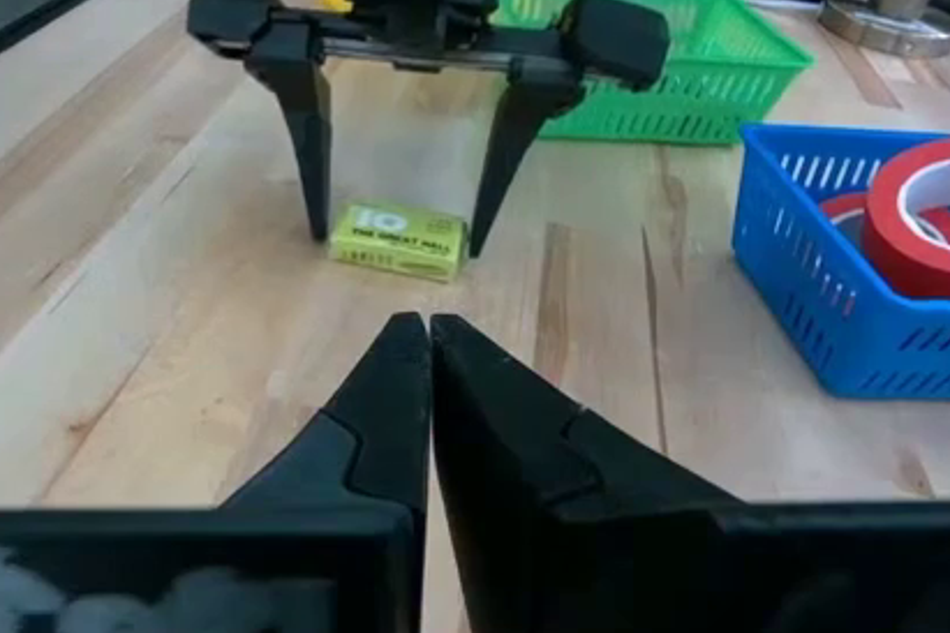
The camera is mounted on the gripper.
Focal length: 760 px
Q1. For a person standing where the camera is and facing the same way, which hand, left or right, is nearer to the blue bin located at [891, 347]?
A1. right

Q2. Relative to the blue bin located at [891, 347], is the camera's pointing error a leftward one?
A2. yes

